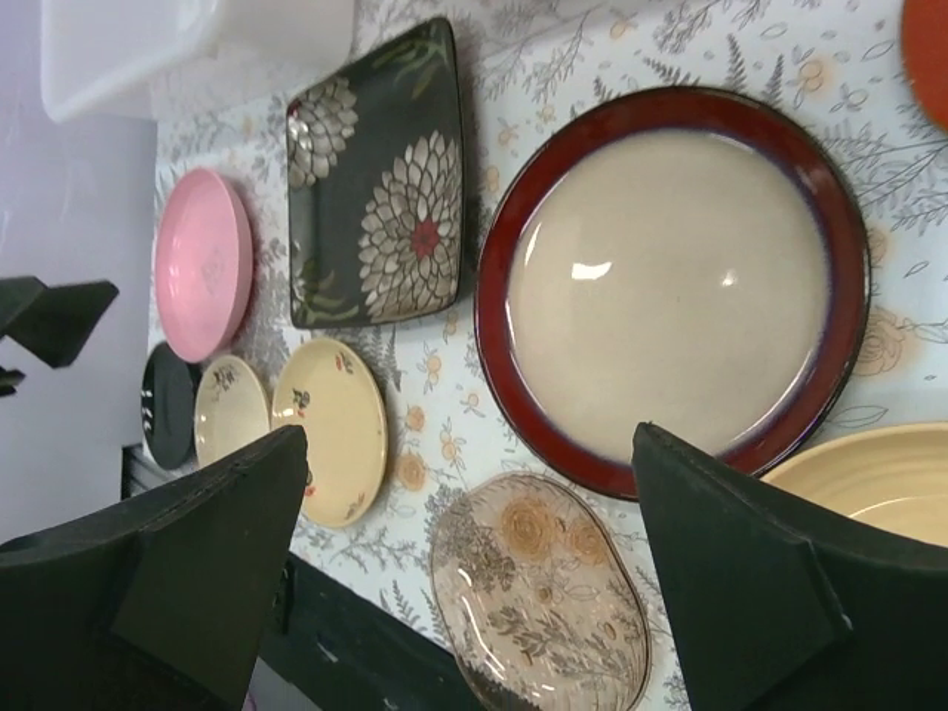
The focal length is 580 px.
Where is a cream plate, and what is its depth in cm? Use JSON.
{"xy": [328, 391], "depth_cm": 48.3}
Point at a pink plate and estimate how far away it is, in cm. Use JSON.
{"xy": [205, 245], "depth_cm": 63.3}
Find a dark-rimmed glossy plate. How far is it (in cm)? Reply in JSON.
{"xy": [716, 114], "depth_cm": 26.3}
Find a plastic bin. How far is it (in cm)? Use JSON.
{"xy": [104, 45], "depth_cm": 61.2}
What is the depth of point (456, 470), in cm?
39.5
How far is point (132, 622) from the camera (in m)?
0.074
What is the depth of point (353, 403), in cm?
46.1
